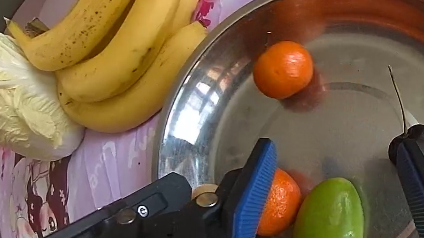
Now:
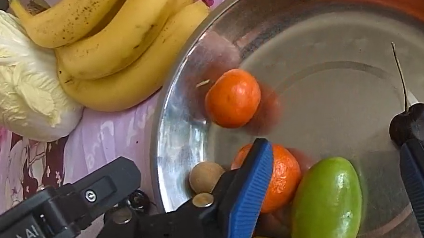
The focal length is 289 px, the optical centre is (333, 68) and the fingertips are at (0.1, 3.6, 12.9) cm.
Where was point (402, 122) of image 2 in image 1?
[400, 144]
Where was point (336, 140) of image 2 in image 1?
[337, 162]
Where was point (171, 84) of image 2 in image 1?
[171, 106]
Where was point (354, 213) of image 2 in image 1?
[356, 233]
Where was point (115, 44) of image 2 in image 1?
[113, 68]
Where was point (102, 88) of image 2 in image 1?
[102, 110]
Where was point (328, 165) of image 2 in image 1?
[329, 185]
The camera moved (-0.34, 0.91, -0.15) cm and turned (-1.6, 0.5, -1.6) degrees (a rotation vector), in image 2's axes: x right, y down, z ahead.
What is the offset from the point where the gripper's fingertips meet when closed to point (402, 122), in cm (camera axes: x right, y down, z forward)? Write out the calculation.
In image 1: (400, 144)
Lens distortion: too large to triangulate
Depth by eye ≈ 15.8 cm
Right of the camera = (x − centre x) × depth ÷ focal length = (402 − 333) × 15.8 ÷ 289 = 3.8 cm
Down from the camera = (y − centre y) × depth ÷ focal length = (122 − 68) × 15.8 ÷ 289 = 3.0 cm
Offset = (right, down, depth) − fingertips = (3.8, 3.0, 15.8) − (0.1, 3.6, 12.9) = (3.7, -0.6, 2.9) cm
Between the fingers? no
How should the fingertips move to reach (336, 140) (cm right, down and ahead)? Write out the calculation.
In image 1: (337, 162)
Lens distortion: too large to triangulate
Depth by eye ≈ 18.3 cm
Right of the camera = (x − centre x) × depth ÷ focal length = (336 − 333) × 18.3 ÷ 289 = 0.2 cm
Down from the camera = (y − centre y) × depth ÷ focal length = (140 − 68) × 18.3 ÷ 289 = 4.6 cm
Offset = (right, down, depth) − fingertips = (0.2, 4.6, 18.3) − (0.1, 3.6, 12.9) = (0.1, 1.0, 5.4) cm
Between the fingers? no
